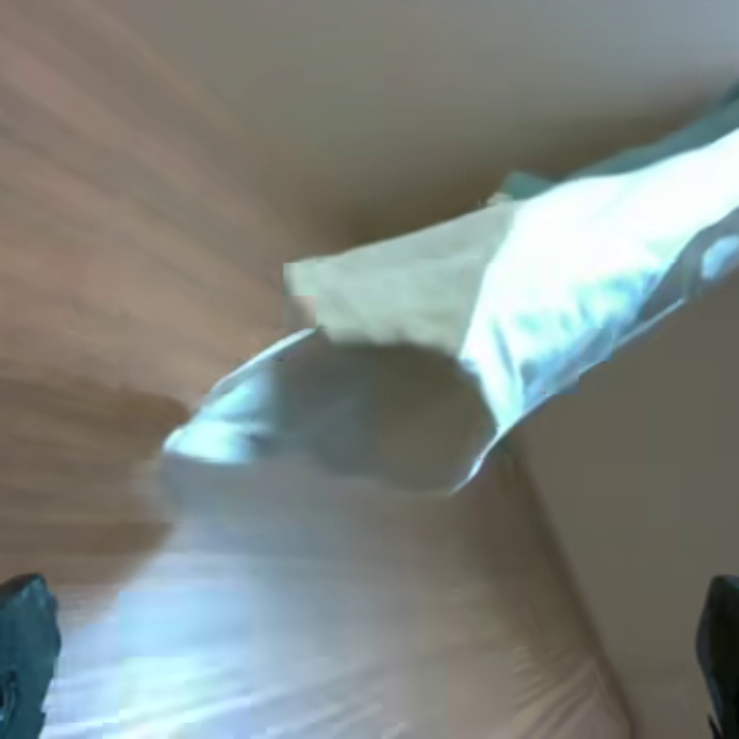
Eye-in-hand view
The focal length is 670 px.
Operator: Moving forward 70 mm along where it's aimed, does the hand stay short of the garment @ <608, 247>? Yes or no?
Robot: Yes
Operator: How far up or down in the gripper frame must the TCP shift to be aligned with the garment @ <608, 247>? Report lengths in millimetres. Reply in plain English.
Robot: Around 12 mm up, I think.
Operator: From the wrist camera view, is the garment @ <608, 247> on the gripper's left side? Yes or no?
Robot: No
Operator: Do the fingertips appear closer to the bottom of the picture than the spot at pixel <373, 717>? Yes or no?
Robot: No.
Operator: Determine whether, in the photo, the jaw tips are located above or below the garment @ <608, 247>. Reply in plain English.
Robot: In the photo, the jaw tips are below the garment @ <608, 247>.
